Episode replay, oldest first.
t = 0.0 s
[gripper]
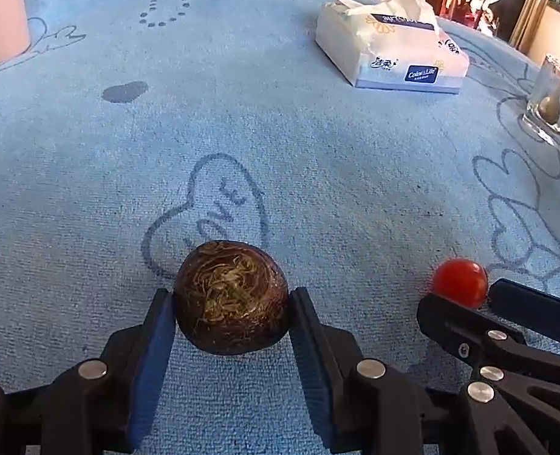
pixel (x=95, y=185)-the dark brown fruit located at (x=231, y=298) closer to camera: dark brown fruit located at (x=231, y=298)
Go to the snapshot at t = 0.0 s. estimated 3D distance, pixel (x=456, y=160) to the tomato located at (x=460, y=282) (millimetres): 120
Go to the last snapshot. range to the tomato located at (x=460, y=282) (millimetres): 154
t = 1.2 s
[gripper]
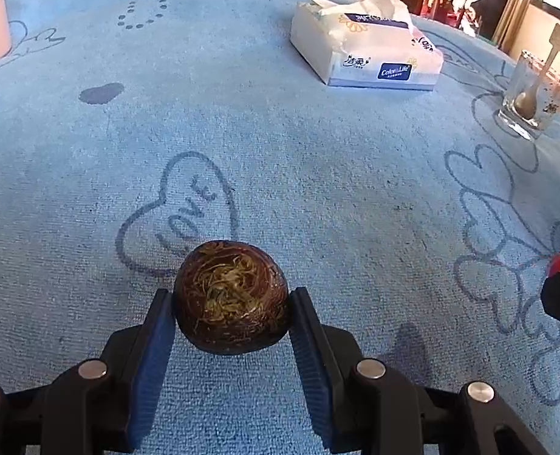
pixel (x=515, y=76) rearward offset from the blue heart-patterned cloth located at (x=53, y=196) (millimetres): 141
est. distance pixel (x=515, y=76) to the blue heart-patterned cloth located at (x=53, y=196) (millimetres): 417
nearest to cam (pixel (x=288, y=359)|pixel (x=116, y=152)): pixel (x=288, y=359)
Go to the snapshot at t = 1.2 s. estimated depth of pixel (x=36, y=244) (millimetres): 149
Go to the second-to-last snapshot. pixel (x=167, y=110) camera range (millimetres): 222
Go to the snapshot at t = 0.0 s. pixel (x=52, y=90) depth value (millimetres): 220
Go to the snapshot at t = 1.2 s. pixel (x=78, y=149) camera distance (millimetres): 192
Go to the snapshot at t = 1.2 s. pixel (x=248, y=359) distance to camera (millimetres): 141
